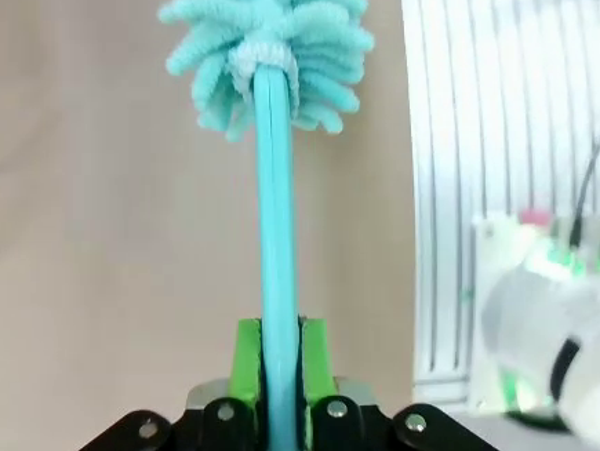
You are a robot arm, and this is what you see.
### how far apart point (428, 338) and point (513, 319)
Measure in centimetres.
11

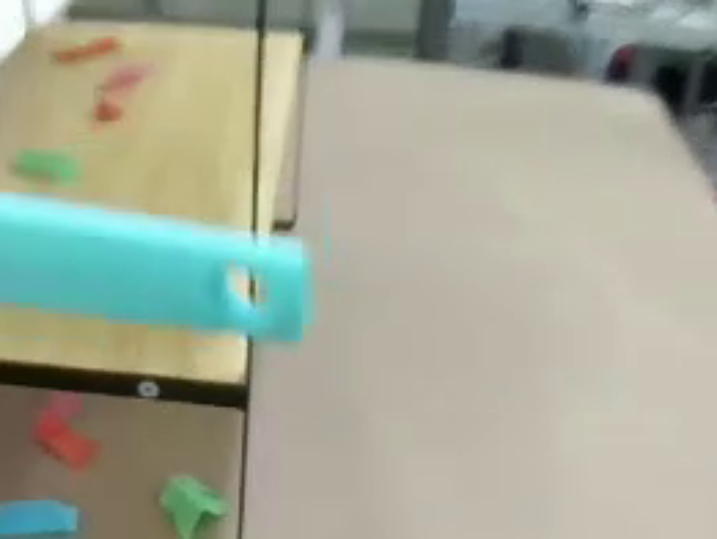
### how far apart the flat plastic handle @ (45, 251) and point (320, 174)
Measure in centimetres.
65

